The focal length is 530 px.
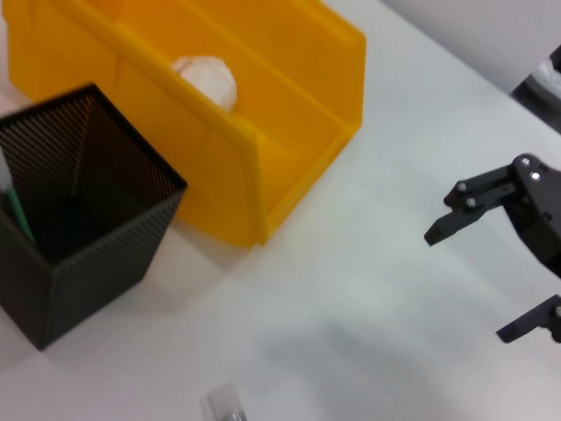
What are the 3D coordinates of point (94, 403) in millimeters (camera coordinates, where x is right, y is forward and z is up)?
(-95, 284, -100)

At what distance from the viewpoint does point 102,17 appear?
0.271 metres

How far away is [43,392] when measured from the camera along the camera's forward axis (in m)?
0.278

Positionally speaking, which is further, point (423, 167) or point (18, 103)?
point (423, 167)

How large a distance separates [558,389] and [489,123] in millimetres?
278

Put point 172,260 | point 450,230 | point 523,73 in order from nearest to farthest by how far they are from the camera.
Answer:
point 450,230
point 172,260
point 523,73

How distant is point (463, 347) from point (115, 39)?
314mm

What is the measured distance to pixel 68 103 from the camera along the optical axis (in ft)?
0.837

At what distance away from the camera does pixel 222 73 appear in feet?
1.275

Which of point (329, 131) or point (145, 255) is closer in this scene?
point (145, 255)

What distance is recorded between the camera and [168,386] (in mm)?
302

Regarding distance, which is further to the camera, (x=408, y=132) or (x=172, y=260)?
(x=408, y=132)

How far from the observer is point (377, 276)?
1.316 feet

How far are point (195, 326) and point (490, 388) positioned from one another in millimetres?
219

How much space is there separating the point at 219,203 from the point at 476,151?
31.8 cm

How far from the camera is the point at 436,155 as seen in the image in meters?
0.505

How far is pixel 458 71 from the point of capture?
59.9cm

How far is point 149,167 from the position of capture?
26.0 centimetres

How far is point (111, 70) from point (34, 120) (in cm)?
6.4

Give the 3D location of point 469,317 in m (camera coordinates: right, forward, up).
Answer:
(0.150, 0.414, -0.080)

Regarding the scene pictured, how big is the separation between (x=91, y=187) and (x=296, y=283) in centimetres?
15.0

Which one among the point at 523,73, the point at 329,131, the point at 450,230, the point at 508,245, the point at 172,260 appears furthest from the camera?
the point at 523,73

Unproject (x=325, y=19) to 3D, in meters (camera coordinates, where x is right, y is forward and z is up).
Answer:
(0.033, 0.351, 0.126)
